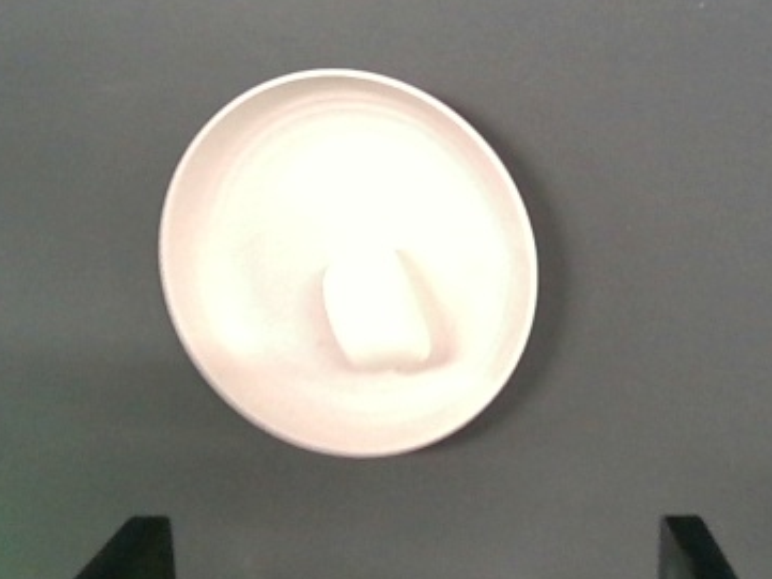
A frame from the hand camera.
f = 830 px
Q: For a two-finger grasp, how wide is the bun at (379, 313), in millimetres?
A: 51 millimetres
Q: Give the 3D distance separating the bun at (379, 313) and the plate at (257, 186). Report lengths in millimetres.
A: 89 millimetres
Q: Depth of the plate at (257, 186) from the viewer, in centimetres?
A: 42.2 centimetres
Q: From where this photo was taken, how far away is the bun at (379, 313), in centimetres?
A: 42.1 centimetres
